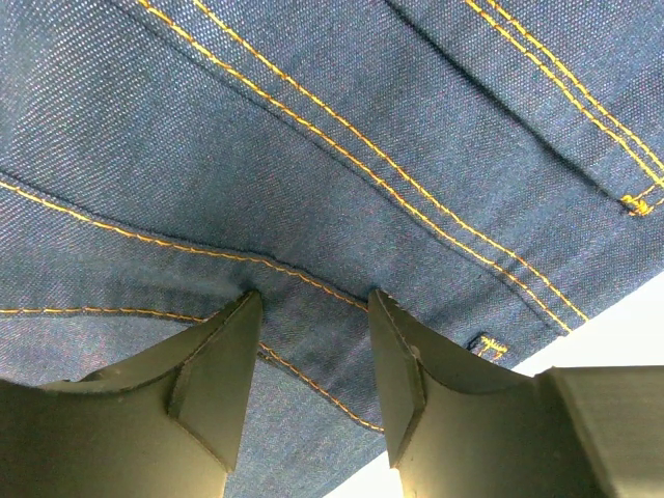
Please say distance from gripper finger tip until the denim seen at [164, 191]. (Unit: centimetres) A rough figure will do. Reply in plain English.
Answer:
The distance from the fingertips to the denim seen at [164, 191] is 6 centimetres.
